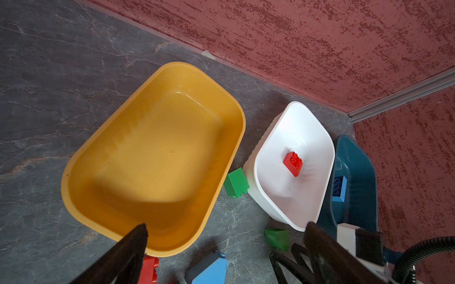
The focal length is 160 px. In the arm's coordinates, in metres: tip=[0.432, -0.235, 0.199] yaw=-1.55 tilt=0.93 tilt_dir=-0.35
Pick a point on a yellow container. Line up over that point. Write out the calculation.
Yellow container: pixel (152, 248)
Spot straight below the gripper: (171, 219)
Offset right in the image: about -0.028 m
Offset up in the image: about -0.024 m
Image right, in the arm's axes = (cos(yaw), sin(yaw)) = (cos(-1.55), sin(-1.55)) = (0.021, -1.000)
Image up, in the arm's axes = (-sin(yaw), cos(yaw)) = (1.000, 0.021)
Move = offset right * image right + offset up * image up = -0.028 * (0.021, -1.000) + (-0.024) * (1.000, 0.021) = (-0.025, 0.027) m
Goal = tip + move = (0.432, -0.235) + (-0.025, 0.027) = (0.407, -0.208) m
Distance to move = sqrt((-0.025)^2 + 0.027^2) = 0.037 m
Lined up already (within 0.02 m)? 0.037 >= 0.02, so no
